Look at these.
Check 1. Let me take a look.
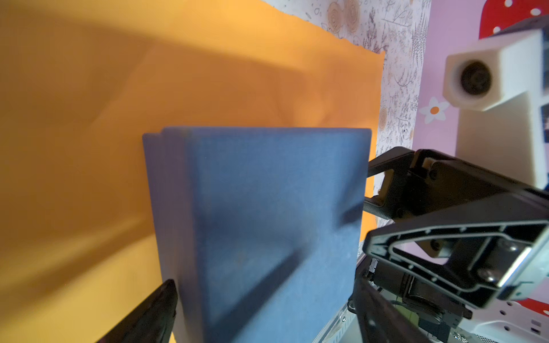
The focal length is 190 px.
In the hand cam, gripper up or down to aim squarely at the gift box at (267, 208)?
up
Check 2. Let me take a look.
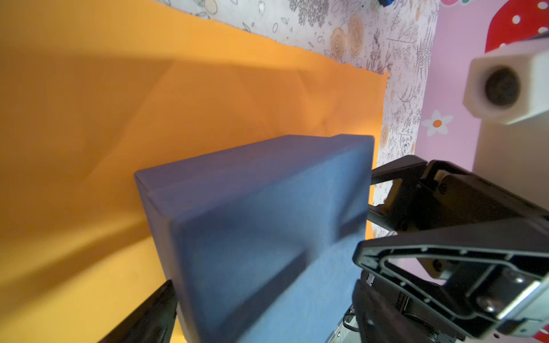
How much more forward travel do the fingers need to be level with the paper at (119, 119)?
3.9 centimeters
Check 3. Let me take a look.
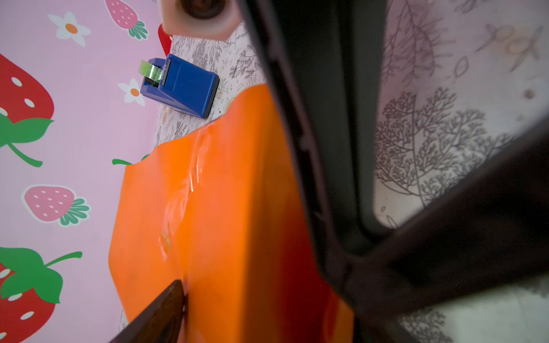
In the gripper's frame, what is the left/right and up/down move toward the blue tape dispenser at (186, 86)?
left: 10.3 centimeters / up: 7.8 centimeters
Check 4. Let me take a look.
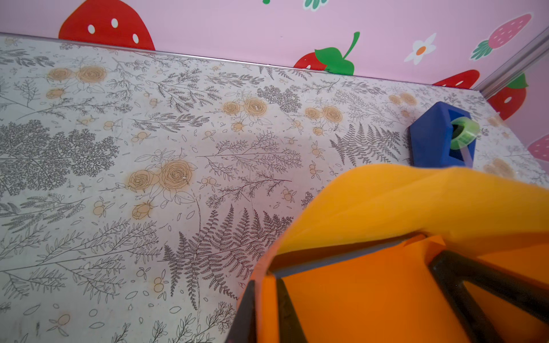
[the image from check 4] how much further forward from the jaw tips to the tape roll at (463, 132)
22.6 centimeters
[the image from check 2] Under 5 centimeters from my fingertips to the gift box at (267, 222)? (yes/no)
yes
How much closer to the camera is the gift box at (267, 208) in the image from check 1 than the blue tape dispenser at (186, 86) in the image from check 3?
17.3 centimeters
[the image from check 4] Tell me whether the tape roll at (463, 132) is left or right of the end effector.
right
